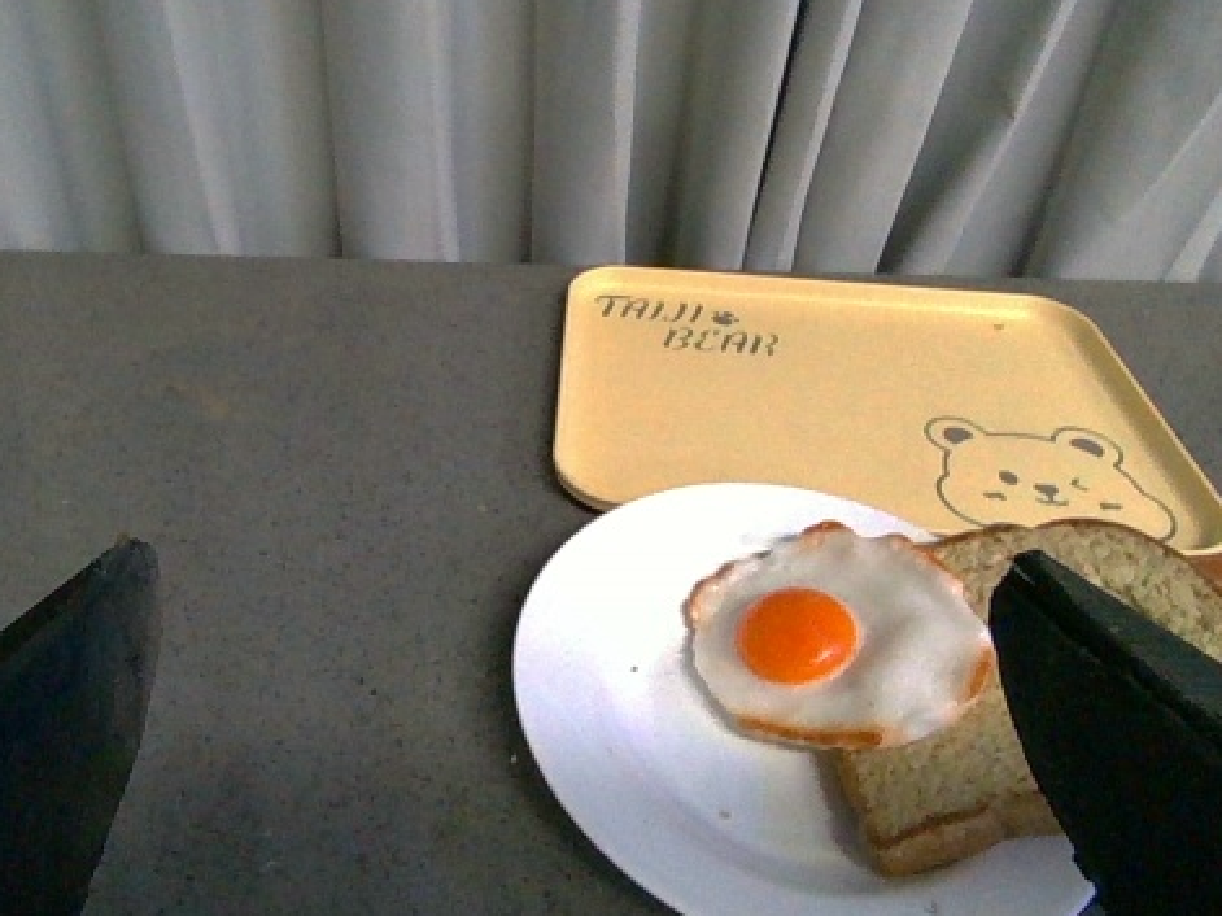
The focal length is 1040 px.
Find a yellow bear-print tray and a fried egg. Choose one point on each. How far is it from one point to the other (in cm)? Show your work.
Yellow bear-print tray: at (948, 408), depth ≈ 55.2 cm
Fried egg: at (836, 637), depth ≈ 36.0 cm
Gap across the image ≈ 14.5 cm
Depth gap = 55.2 - 36.0 = 19.2 cm
Straight-line distance = sqrt(gap across the image^2 + depth gap^2) = sqrt(14.5^2 + 19.2^2) = 24.1 cm
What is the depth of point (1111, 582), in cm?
34.5
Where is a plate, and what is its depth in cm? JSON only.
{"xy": [722, 823], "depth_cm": 33.7}
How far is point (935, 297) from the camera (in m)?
0.630
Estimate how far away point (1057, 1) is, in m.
0.583
